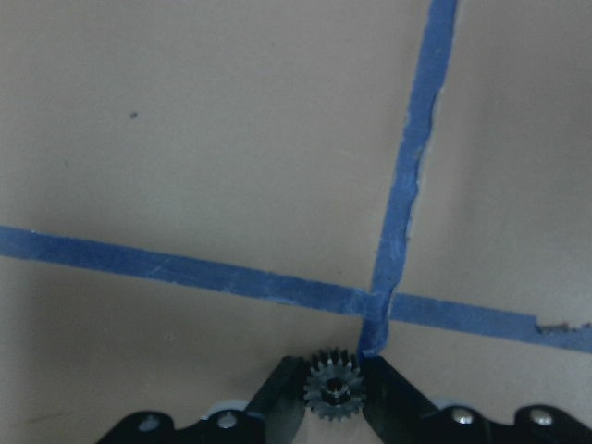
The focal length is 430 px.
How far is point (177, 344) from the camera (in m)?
0.150
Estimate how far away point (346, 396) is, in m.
0.124
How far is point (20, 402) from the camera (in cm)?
15.3
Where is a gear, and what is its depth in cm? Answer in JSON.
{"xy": [334, 388], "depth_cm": 12.9}
